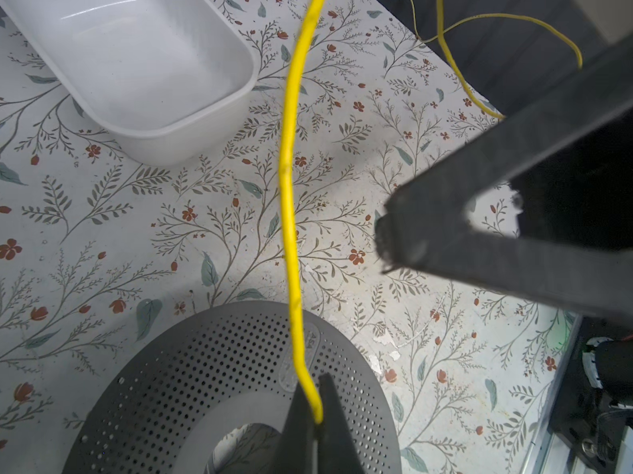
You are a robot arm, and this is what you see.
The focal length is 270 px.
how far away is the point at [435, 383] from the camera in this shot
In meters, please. Around 0.28 m
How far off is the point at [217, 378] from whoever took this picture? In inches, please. Around 7 in
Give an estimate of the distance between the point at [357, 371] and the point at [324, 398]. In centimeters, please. Around 13 cm
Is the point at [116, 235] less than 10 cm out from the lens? No
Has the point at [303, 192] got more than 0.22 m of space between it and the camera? Yes
